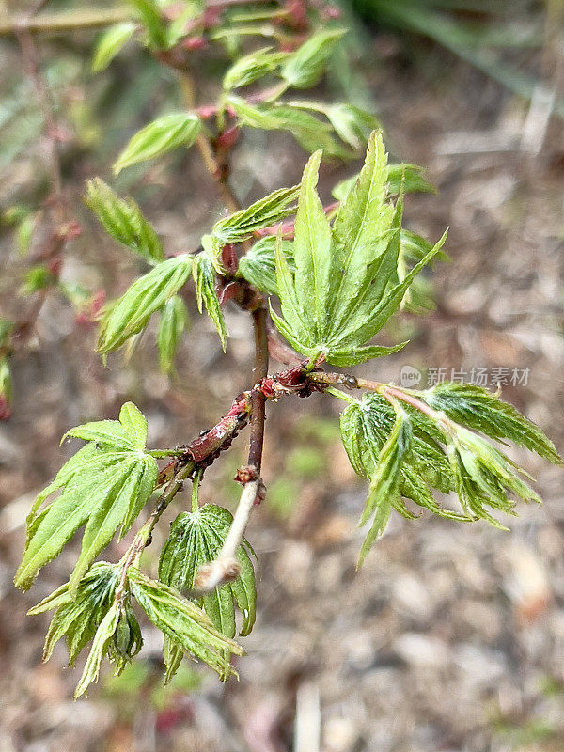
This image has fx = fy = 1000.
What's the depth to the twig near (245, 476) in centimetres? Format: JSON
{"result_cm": 15.3}
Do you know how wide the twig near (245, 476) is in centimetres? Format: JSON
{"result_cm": 0.3}
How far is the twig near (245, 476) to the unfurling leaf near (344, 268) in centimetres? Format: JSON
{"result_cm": 3.5}
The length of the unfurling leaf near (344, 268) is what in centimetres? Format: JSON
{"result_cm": 3.5}
